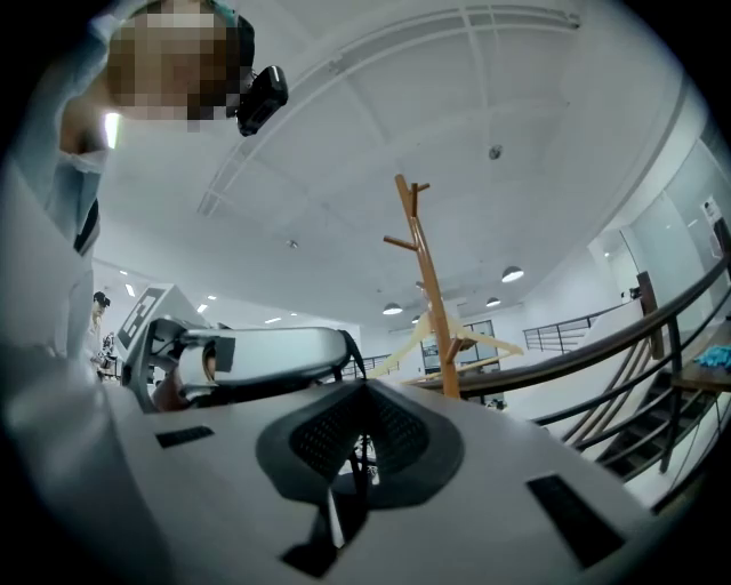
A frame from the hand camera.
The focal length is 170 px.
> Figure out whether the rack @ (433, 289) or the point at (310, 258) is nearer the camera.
the rack @ (433, 289)
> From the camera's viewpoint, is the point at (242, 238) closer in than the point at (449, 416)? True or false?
false
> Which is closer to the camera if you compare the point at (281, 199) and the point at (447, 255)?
the point at (281, 199)
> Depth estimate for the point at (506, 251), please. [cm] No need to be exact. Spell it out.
three hundred ninety-five centimetres
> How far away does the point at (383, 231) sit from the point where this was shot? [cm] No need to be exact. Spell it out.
three hundred thirty-five centimetres
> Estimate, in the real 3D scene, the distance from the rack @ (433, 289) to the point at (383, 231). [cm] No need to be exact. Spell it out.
three hundred twenty-one centimetres
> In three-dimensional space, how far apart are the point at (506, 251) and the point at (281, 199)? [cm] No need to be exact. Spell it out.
five hundred forty centimetres
